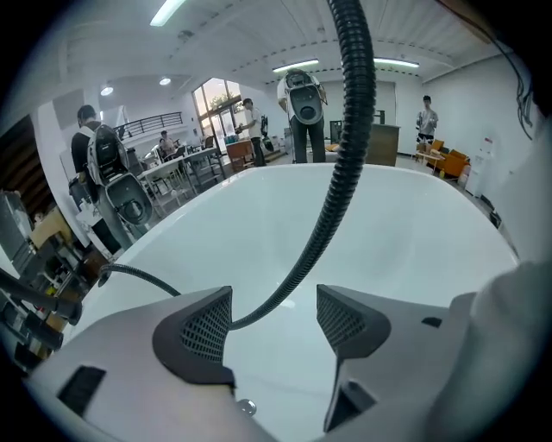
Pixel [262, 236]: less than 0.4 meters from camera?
No.

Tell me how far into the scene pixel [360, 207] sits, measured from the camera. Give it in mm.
Approx. 395 millimeters.

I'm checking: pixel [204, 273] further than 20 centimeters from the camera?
Yes.

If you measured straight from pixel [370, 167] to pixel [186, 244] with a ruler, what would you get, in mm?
Approx. 578 millimeters.

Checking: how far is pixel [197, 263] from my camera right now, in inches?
Approx. 11.9 inches.

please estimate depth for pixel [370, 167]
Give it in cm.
Approx. 34.7 centimeters.

